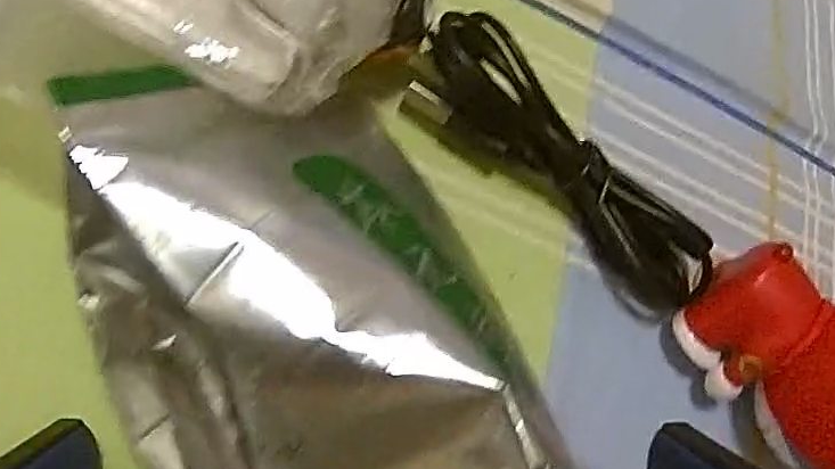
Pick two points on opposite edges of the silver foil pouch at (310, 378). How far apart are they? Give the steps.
Physical size ≈ 6.8 cm
Edges: (140, 458), (489, 295)
Apparent size = √((489 − 140)² + (458 − 295)²) = 385 px
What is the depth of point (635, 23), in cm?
25.6
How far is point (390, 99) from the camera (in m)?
0.21
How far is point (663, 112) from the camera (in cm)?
24.6
